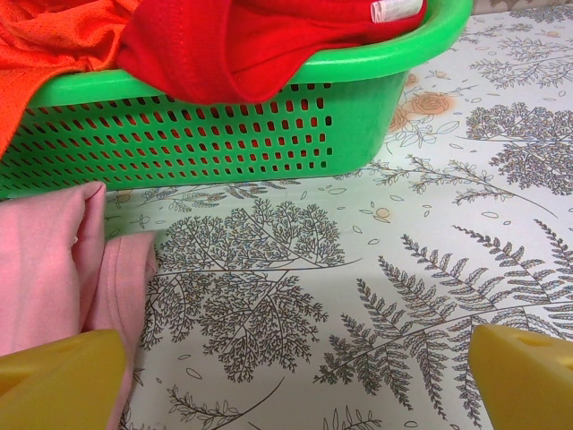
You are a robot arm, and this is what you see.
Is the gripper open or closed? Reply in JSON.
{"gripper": "open"}
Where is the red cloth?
In the green basket
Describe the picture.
A gripper with yellow fingers is over a surface printed with plants, near a pink cloth and a green basket holding red and orange cloth.
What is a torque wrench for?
It tightens a bolt or nut to a set torque.
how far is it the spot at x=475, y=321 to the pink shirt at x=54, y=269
18.9 cm
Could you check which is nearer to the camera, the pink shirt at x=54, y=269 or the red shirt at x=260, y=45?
the red shirt
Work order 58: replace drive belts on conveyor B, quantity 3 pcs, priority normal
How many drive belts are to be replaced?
The work order calls for 3 drive belts.
